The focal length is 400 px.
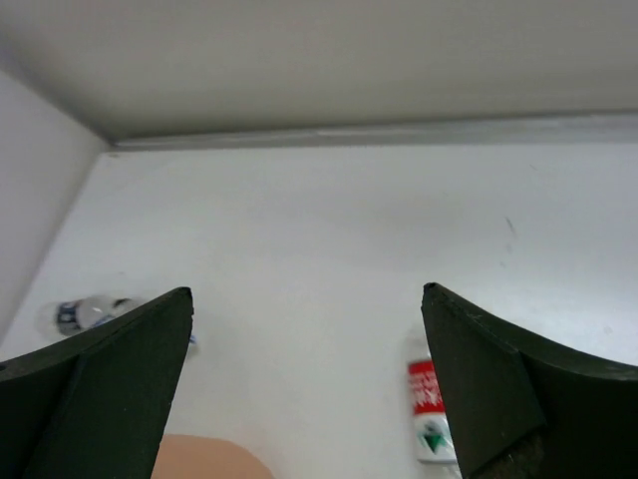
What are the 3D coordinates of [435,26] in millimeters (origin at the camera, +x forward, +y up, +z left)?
(448, 248, -131)

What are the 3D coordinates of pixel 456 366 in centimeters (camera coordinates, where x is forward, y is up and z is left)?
(11.1, -3.5, -3.8)

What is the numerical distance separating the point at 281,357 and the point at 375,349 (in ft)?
0.404

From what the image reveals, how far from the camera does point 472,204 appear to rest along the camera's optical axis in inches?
19.52

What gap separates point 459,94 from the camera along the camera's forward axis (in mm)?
529

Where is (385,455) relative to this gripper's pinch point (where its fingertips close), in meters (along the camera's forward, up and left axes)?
(0.266, -0.207, -0.073)

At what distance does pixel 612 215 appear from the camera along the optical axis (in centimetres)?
42.9

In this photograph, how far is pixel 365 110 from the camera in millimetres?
607

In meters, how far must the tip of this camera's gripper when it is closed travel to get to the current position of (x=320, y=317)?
0.367

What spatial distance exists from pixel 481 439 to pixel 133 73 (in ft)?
2.544

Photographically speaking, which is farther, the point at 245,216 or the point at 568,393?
the point at 245,216

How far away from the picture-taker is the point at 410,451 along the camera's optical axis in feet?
1.338

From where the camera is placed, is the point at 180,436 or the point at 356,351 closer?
the point at 356,351

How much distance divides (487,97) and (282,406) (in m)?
0.477

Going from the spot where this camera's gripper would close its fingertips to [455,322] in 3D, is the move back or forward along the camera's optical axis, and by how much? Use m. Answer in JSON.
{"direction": "back", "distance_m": 0.037}

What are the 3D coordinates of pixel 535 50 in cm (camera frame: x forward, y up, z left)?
(44.1, 21.7, -24.3)

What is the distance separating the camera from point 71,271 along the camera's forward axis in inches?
28.79

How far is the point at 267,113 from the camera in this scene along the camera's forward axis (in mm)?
683

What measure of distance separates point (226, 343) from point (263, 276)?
0.105 m

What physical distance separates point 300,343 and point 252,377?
78 mm

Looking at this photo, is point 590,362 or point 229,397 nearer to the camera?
point 590,362

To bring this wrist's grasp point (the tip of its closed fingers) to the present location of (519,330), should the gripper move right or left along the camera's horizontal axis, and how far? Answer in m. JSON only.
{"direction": "right", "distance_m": 0.054}

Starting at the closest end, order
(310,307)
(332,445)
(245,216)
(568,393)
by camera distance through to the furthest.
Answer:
(568,393) < (332,445) < (310,307) < (245,216)

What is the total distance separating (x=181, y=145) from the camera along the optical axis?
77.3 cm

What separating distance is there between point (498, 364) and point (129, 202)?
2.589 ft

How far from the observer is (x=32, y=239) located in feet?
2.542

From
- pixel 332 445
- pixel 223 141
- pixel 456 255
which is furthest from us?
pixel 223 141
